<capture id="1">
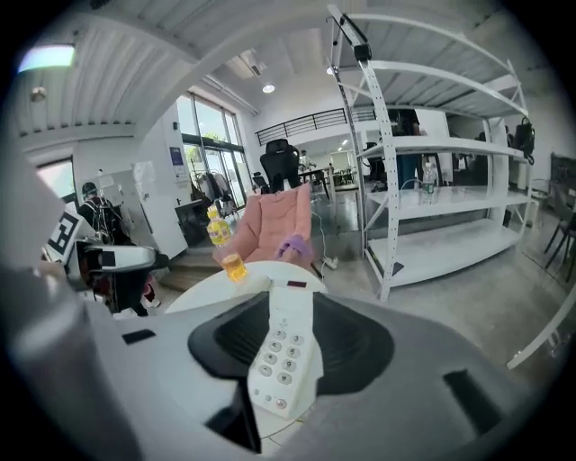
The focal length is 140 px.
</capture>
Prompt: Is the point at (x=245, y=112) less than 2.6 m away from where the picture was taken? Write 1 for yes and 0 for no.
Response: 0

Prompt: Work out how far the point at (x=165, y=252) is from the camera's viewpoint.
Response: Roughly 1.77 m

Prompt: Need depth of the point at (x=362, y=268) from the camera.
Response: Roughly 1.19 m

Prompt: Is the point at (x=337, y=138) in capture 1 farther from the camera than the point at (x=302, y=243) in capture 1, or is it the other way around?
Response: The point at (x=337, y=138) in capture 1

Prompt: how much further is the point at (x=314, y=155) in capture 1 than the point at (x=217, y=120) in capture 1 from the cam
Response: Roughly 2.48 m

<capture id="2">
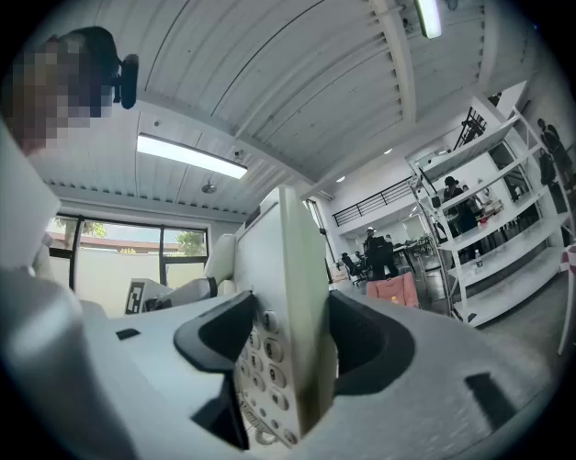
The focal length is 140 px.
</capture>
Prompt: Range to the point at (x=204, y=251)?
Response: Roughly 2.78 m

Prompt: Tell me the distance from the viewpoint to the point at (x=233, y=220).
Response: Roughly 3.12 m

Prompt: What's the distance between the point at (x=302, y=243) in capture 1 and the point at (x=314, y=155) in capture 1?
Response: Roughly 7.26 m

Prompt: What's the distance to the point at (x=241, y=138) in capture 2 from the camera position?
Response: Roughly 1.35 m

